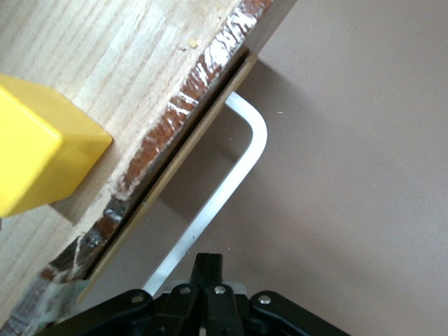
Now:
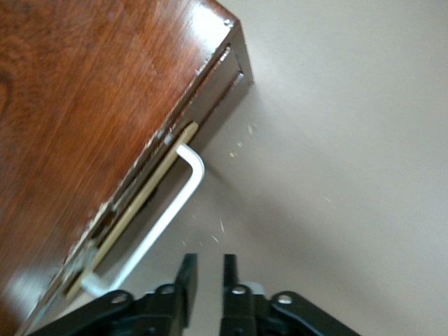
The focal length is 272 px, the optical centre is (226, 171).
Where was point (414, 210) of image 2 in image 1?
[388, 121]
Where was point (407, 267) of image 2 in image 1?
[384, 200]
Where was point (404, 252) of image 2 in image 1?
[380, 179]
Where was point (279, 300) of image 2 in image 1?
on the gripper
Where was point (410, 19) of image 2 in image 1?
out of view
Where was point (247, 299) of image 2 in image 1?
on the gripper
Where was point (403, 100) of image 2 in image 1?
out of view
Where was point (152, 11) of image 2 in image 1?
out of view
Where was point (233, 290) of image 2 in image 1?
on the gripper
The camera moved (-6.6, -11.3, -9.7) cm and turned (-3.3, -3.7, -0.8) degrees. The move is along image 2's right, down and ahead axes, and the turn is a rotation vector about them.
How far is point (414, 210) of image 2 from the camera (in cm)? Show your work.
In image 1: (388, 121)
Lens distortion: small
Without the rotation = (388, 121) rotated by (3.3, 3.7, 0.8) degrees = (416, 105)
Disparity in y = 105 - 210 = -105 px
Pixels from centre = 105 - 171 = -66 px
Depth = (focal length · move down - pixels from centre · move ahead) / disparity = (272 · (-11.3) - (-66) · (-9.7)) / (-105) = (-3073.6 - 640.2) / (-105) = -3713.8 / (-105) = 35.4 cm
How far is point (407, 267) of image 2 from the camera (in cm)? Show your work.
In image 1: (384, 200)
Lens distortion: small
Without the rotation = (384, 200) rotated by (3.3, 3.7, 0.8) degrees = (407, 187)
Disparity in y = 187 - 267 = -80 px
Pixels from centre = 187 - 171 = 16 px
Depth = (focal length · move down - pixels from centre · move ahead) / disparity = (272 · (-11.3) - 16 · (-9.7)) / (-80) = (-3073.6 - (-155.2)) / (-80) = -2918.4 / (-80) = 36.5 cm
